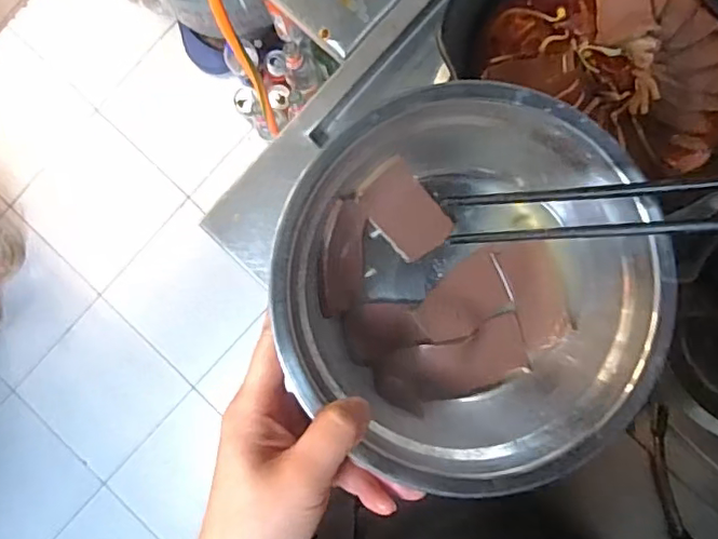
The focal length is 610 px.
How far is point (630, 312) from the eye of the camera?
312mm

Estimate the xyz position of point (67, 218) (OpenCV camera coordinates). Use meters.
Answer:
(-0.653, -0.114, 1.350)

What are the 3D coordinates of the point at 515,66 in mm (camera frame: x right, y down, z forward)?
(108, -141, 420)

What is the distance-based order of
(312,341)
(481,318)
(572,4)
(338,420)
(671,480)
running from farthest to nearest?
(671,480)
(572,4)
(481,318)
(312,341)
(338,420)

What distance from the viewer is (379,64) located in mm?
540

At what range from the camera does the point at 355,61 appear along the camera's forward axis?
21.32 inches

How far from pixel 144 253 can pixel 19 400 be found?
16.30 inches

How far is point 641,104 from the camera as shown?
0.40 meters

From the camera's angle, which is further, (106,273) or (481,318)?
(106,273)

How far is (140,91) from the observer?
4.330 feet

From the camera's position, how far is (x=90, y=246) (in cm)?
135.1

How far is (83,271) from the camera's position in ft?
4.40

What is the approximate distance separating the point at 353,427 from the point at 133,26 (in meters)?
1.31

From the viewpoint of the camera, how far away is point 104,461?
1.34 metres

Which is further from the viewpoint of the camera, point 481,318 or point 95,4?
point 95,4

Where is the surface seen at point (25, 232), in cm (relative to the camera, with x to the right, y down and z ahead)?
(-74.5, -8.2, 134.5)

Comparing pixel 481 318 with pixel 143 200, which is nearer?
pixel 481 318

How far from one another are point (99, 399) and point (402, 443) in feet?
4.01

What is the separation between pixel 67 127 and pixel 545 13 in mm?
1220

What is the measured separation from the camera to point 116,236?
135.3cm

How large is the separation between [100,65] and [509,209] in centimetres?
125.6

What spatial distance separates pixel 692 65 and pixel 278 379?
1.130 feet

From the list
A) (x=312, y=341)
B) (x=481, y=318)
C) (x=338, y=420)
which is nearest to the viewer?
(x=338, y=420)
